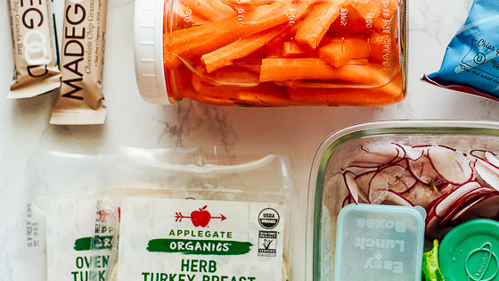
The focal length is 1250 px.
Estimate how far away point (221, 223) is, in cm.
85.8
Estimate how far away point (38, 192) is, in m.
0.879
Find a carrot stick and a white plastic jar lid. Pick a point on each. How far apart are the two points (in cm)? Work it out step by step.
Carrot stick: at (317, 72), depth ~ 79.3 cm
White plastic jar lid: at (151, 33), depth ~ 79.2 cm
Difference in the image plane ~ 10.8 cm
Depth difference = 79.3 - 79.2 = 0.1 cm
Total distance = sqrt(difference in the image plane**2 + depth difference**2) = sqrt(10.8**2 + 0.1**2) = 10.8 cm
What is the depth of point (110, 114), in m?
0.884
